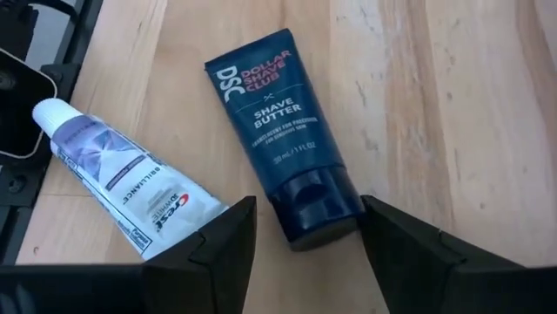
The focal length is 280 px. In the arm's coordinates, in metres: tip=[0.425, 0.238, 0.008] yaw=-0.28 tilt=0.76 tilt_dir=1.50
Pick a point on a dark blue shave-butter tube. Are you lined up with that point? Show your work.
Dark blue shave-butter tube: at (278, 122)
Where the gripper would land if it went straight down: (306, 207)
Offset right in the image ≈ -0.007 m
Offset up in the image ≈ 0.026 m
Image right, in the arm's axes = (cos(yaw), sin(yaw)) = (cos(-0.28), sin(-0.28)) = (0.961, -0.276)
Image up, in the arm's axes = (-sin(yaw), cos(yaw)) = (0.276, 0.961)
Move = offset right × image right + offset up × image up = -0.007 × (0.961, -0.276) + 0.026 × (0.276, 0.961) = (0.000, 0.027) m
Goal = tip + move = (0.425, 0.238) + (0.000, 0.027) = (0.425, 0.265) m
Length of the move = √(0.000² + 0.027²) = 0.027 m
Lined up (within 0.02 m)? 0.027 ≥ 0.02, so no
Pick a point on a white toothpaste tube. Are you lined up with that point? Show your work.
White toothpaste tube: at (130, 188)
Where the gripper would land if it went straight down: (306, 207)
Offset right in the image ≈ -0.067 m
Offset up in the image ≈ 0.007 m
Image right, in the arm's axes = (cos(yaw), sin(yaw)) = (cos(-0.28), sin(-0.28)) = (0.961, -0.276)
Image up, in the arm's axes = (-sin(yaw), cos(yaw)) = (0.276, 0.961)
Move = offset right × image right + offset up × image up = -0.067 × (0.961, -0.276) + 0.007 × (0.276, 0.961) = (-0.062, 0.025) m
Goal = tip + move = (0.425, 0.238) + (-0.062, 0.025) = (0.363, 0.263) m
Length of the move = √((-0.062)² + 0.025²) = 0.067 m
Lined up (within 0.02 m)? 0.067 ≥ 0.02, so no
